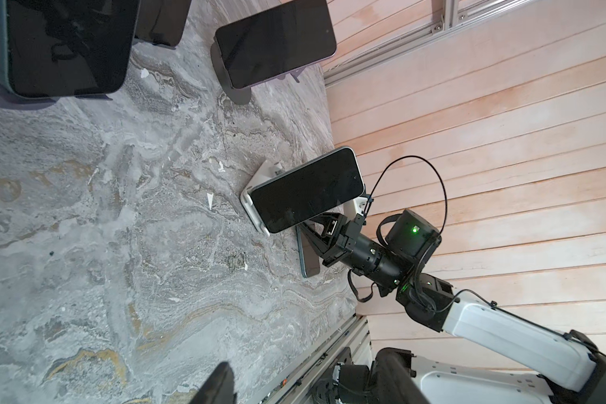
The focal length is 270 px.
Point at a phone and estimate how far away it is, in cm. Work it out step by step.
Position in the image: (280, 40)
Endpoints: (222, 61), (331, 21)
Size in the image = √((331 − 222)² + (61 − 21)²) = 116 px
True size ≈ 14.5 cm
Distance from the camera = focal length × true size / size in the image = 270 × 14.5 / 116 = 33.8 cm
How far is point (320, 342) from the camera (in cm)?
51.9
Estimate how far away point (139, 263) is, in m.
0.231
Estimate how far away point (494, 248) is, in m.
0.720
